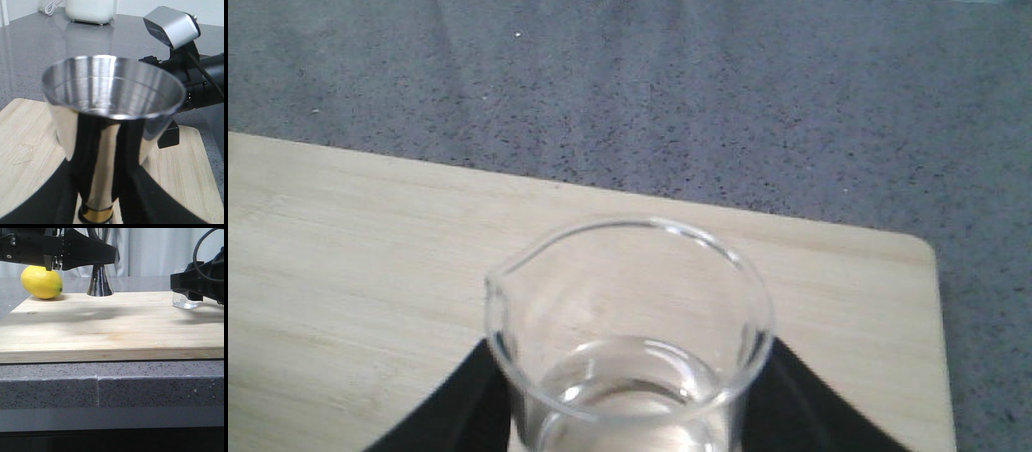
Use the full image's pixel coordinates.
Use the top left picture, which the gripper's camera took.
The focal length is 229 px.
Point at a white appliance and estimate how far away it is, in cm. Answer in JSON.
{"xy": [91, 9], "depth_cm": 90.4}
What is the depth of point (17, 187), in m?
0.220
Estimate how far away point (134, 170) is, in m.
0.083
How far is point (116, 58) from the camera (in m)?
0.096
